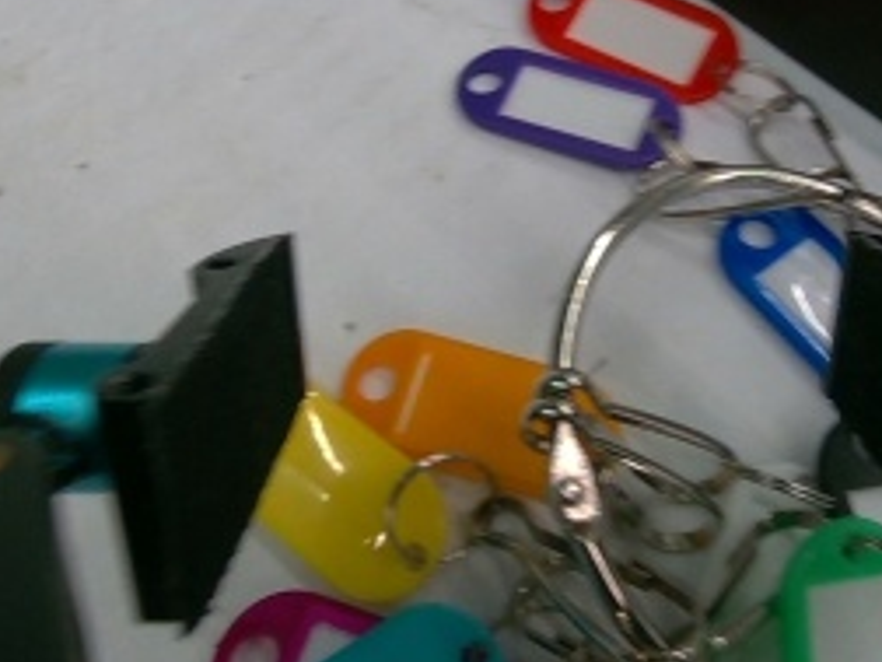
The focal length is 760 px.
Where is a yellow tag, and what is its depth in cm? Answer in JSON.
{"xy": [348, 509], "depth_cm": 11.9}
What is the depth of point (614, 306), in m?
0.140
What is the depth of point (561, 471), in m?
0.119
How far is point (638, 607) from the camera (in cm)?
11.0
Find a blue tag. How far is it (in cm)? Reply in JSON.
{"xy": [792, 285], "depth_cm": 14.0}
